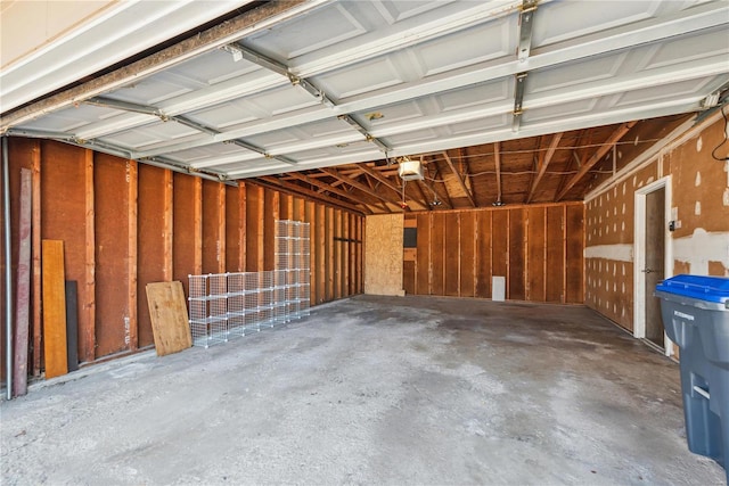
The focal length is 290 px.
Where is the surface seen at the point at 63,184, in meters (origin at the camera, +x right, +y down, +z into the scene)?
(-3.29, -0.63, 3.17)

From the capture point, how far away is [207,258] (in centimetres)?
470

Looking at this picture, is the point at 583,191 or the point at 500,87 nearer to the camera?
the point at 500,87

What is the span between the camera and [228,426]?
2141 millimetres

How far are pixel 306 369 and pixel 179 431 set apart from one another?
1334 mm

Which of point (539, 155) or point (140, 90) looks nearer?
point (140, 90)

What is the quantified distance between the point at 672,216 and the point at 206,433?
16.9 feet

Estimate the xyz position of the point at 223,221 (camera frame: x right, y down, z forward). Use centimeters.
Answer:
(-238, -37, 490)

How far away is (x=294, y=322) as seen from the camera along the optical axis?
18.1 feet

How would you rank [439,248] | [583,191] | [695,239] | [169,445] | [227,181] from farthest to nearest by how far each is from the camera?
[439,248], [583,191], [227,181], [695,239], [169,445]

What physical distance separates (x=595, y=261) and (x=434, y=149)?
18.6ft

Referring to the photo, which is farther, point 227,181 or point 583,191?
point 583,191

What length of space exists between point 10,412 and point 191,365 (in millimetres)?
1341

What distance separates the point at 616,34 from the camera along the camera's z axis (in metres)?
1.58

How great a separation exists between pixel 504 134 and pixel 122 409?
429 cm

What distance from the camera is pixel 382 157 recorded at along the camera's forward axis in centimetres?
373

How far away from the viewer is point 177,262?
426 cm

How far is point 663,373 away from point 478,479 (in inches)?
115

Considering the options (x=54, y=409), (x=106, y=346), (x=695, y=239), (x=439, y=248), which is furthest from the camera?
(x=439, y=248)

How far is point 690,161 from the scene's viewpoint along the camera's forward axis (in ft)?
10.00

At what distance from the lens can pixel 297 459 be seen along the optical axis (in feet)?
5.87

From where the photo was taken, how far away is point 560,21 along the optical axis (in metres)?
1.55

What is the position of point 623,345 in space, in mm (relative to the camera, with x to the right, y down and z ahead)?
(3612, 1429, 4043)
